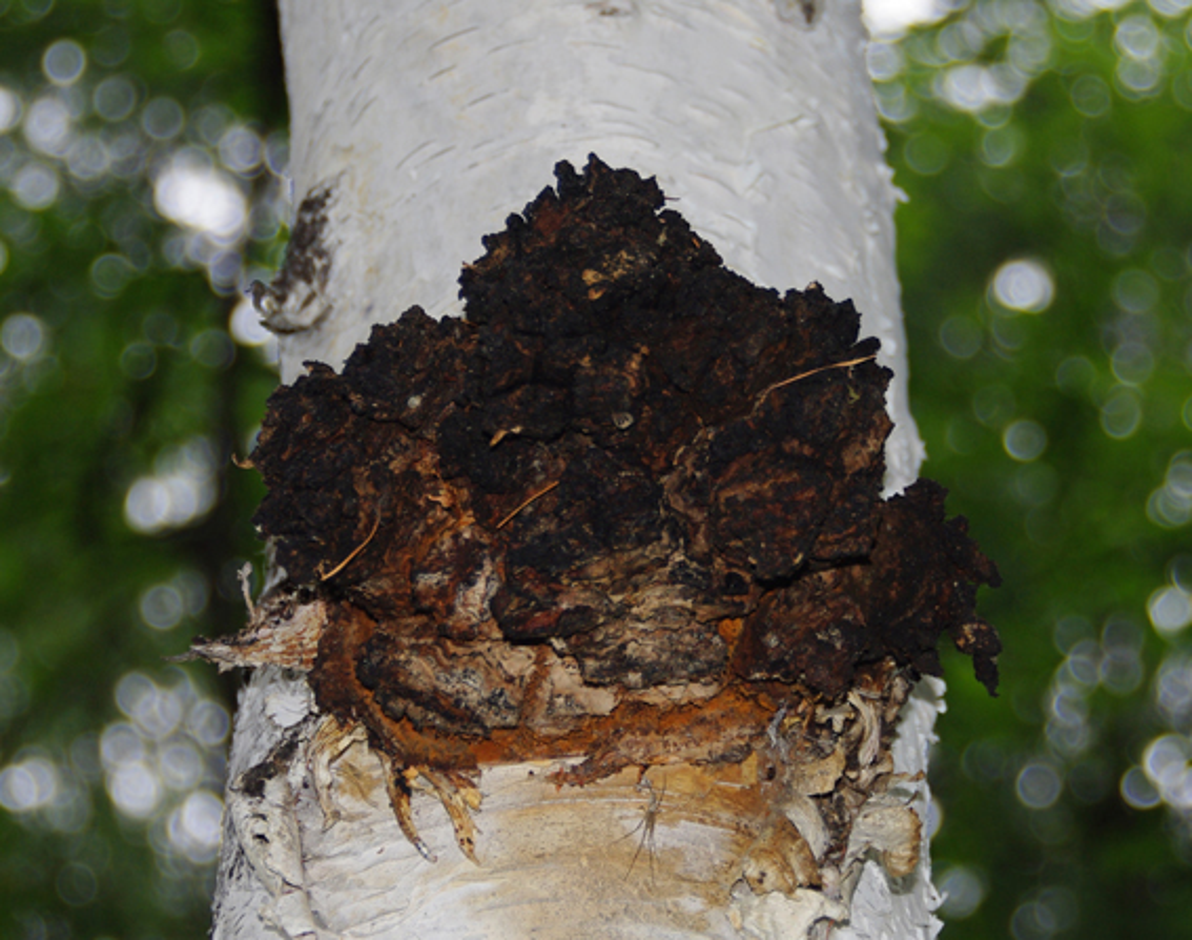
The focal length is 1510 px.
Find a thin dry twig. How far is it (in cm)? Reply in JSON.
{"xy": [814, 373], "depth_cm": 50.7}
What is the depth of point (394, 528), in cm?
51.4
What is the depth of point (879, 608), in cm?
52.4
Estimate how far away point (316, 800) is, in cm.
51.1
